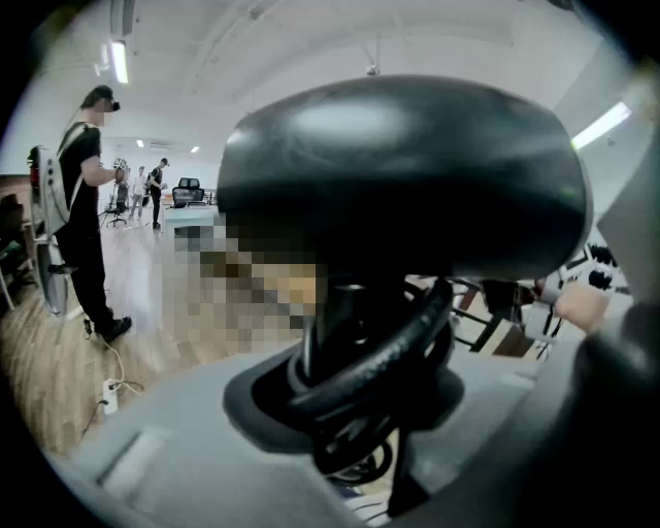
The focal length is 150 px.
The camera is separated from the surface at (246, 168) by 0.058m.
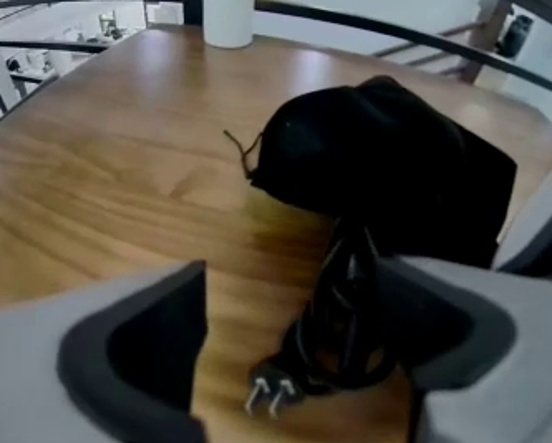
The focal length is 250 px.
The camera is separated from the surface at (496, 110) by 0.365m.
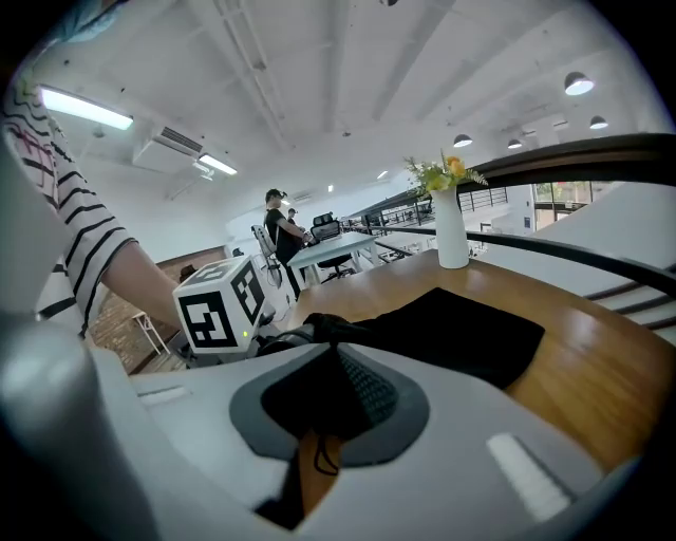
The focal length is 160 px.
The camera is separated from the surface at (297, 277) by 1.489m.
